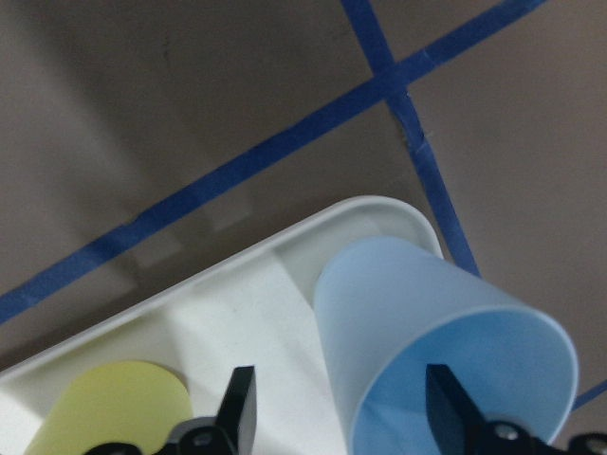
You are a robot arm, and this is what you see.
the depth at the spot at (67, 238)?
172 millimetres.
how far apart the spot at (91, 354) and the spot at (381, 74)
169 millimetres.
distance camera the spot at (61, 265)
175 millimetres.
From the camera's point of view, is the spot at (236, 242) more than 310 millimetres away? Return a boolean.
False
Depth reading at the spot at (91, 354)?
188 millimetres.
Please give distance of the spot at (67, 238) from the spot at (151, 278).
35 millimetres.
Tell me the distance from the viewpoint to the spot at (211, 356).
203 millimetres.
What depth does the camera see the spot at (381, 74) at?
177 millimetres.
